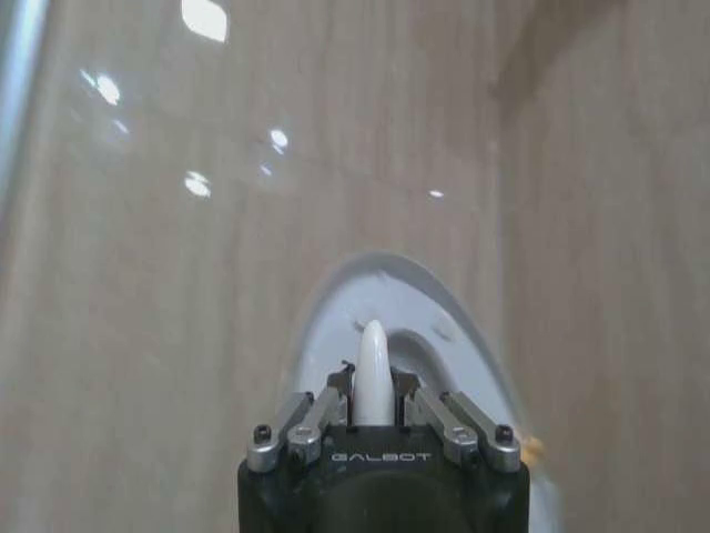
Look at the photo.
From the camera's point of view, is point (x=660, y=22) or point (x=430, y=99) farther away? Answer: Point (x=430, y=99).
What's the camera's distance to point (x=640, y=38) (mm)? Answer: Approximately 759 mm.
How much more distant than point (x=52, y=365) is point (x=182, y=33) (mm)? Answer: Approximately 196 mm.
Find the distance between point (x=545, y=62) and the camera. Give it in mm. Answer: Approximately 1009 mm.
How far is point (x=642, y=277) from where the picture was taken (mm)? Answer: Approximately 666 mm.
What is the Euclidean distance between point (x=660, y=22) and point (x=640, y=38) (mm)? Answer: Approximately 35 mm.
